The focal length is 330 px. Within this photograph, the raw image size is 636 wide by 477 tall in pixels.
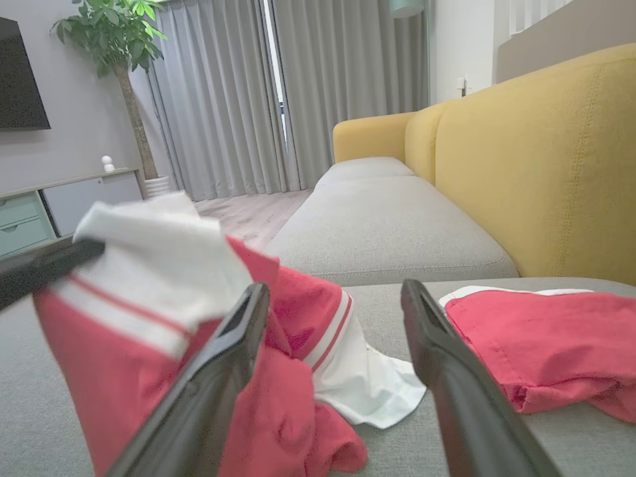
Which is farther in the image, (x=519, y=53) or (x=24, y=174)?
(x=24, y=174)

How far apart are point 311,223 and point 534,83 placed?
57.5cm

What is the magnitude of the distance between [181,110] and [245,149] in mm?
832

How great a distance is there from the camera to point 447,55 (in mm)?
2536

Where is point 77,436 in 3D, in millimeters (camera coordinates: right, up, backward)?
(-199, -163, -256)

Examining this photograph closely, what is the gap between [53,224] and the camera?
7.058 feet

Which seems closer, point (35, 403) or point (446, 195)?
point (35, 403)

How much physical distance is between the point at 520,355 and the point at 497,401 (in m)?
0.224

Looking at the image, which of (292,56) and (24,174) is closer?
(24,174)

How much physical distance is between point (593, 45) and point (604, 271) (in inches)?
29.02

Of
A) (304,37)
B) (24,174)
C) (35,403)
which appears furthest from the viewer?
(304,37)

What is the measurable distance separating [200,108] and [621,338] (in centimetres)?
420.3

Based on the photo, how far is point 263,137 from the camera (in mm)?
3810

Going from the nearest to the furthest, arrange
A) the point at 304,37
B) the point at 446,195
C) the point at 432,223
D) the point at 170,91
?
the point at 432,223 < the point at 446,195 < the point at 304,37 < the point at 170,91

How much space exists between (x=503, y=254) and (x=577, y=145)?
0.742ft

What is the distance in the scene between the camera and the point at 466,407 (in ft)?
0.202

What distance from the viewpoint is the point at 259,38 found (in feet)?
11.585

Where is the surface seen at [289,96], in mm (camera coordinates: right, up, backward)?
(-309, 1528, -3656)

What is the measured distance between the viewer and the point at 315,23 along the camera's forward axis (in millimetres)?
3421

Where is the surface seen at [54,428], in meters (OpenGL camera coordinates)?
(-0.228, -0.164, -0.268)

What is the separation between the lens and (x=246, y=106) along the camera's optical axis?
12.267 feet

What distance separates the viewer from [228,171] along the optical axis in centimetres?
397.9

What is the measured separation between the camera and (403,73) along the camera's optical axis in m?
3.439
